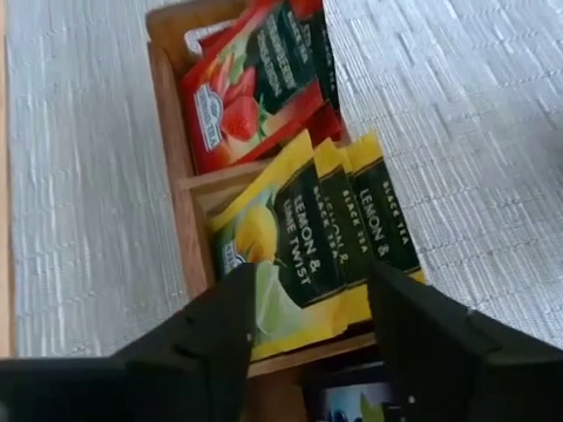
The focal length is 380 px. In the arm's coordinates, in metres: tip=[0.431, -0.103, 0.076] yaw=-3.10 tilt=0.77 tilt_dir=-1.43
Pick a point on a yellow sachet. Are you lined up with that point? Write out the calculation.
Yellow sachet: pixel (287, 253)
Where the gripper would land if lowered straight down: (318, 293)
Gap right in the image ≈ -0.011 m
Gap up in the image ≈ 0.015 m
Image right, in the arm's axes = (cos(yaw), sin(yaw)) = (cos(-3.10), sin(-3.10)) = (-0.999, -0.042)
Image up, in the arm's axes = (-sin(yaw), cos(yaw)) = (0.042, -0.999)
Move = gap right · image right + gap up · image up = -0.011 · (-0.999, -0.042) + 0.015 · (0.042, -0.999) = (0.012, -0.015) m
New position = tip + move = (0.431, -0.103) + (0.012, -0.015) = (0.443, -0.118) m
Distance to move = √(0.012² + (-0.015)²) = 0.019 m
Lined up (within 0.02 m)? 0.019 < 0.02, so yes
